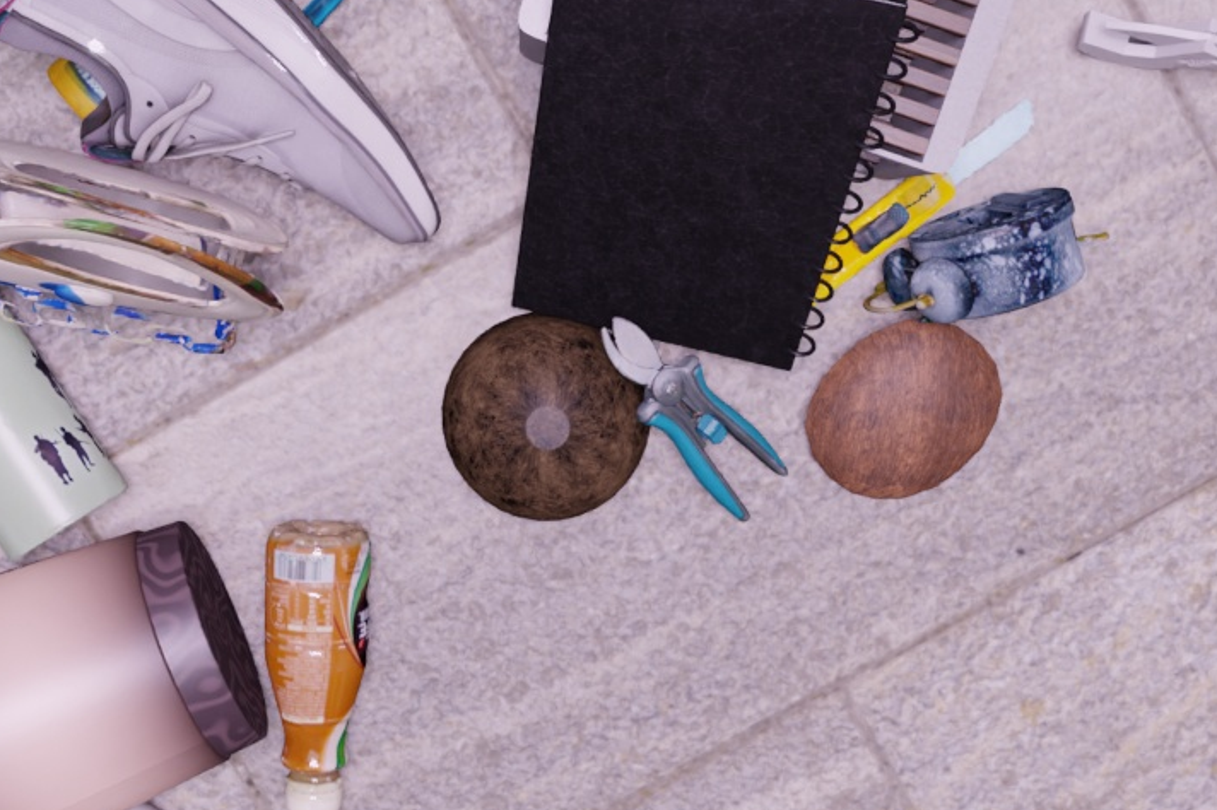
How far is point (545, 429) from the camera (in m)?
0.851
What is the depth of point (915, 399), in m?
0.870
